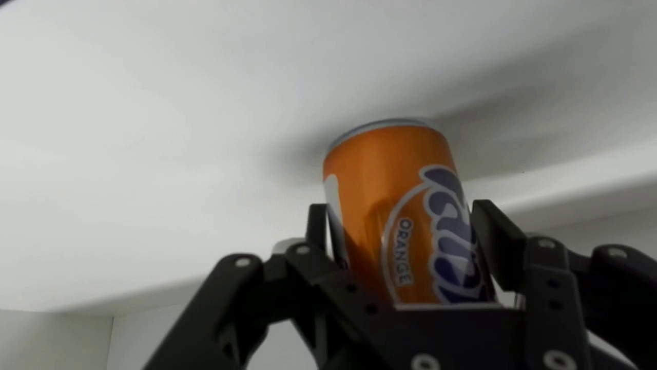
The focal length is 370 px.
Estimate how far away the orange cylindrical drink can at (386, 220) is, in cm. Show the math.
True size ≈ 5.1 cm
Edge pixels: (338, 234), (466, 199)
Apparent size = √((466 - 338)² + (234 - 199)²) = 133 px
Depth = focal length · true size / apparent size = 370 · 5.1 / 133 = 14.2 cm
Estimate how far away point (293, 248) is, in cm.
12.2
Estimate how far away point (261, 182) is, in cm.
17.8
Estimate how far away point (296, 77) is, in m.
0.119
